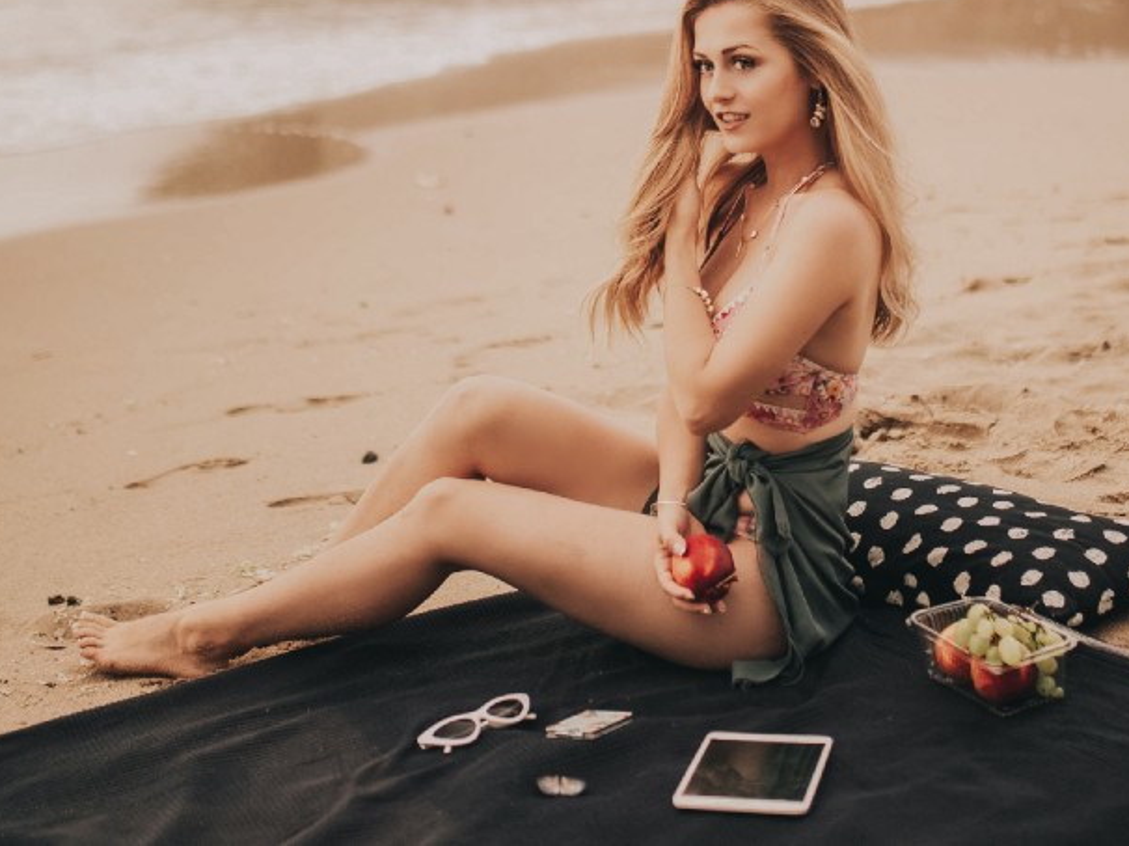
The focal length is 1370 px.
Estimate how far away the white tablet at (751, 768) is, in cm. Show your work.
Endpoints: (685, 770), (823, 777)
True span ≈ 30.7 cm
Span in pixels = √((823 - 685)² + (777 - 770)²) = 138 px
Distance = focal length · true span / span in pixels = 1370 · 30.7 / 138 = 304.8 cm
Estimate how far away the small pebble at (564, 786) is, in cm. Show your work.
Endpoints: (536, 786), (586, 786)
True span ≈ 11.4 cm
Span in pixels = 586 - 536 = 50 px
Distance = focal length · true span / span in pixels = 1370 · 11.4 / 50 = 312.4 cm
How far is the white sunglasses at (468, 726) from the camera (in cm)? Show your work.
Endpoints: (417, 747), (531, 701)
True span ≈ 30.3 cm
Span in pixels = √((531 - 417)² + (747 - 701)²) = 123 px
Distance = focal length · true span / span in pixels = 1370 · 30.3 / 123 = 337.5 cm
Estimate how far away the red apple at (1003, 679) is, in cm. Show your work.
Endpoints: (969, 677), (1036, 681)
True span ≈ 15.6 cm
Span in pixels = √((1036 - 969)² + (681 - 677)²) = 67 px
Distance = focal length · true span / span in pixels = 1370 · 15.6 / 67 = 319.0 cm
